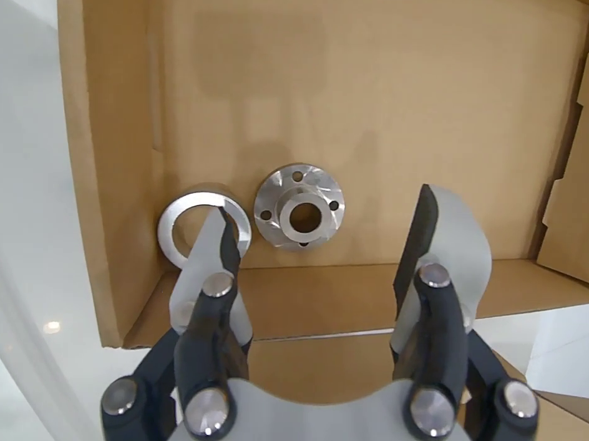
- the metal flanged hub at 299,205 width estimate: 5.4 centimeters
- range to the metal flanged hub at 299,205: 18.5 centimeters
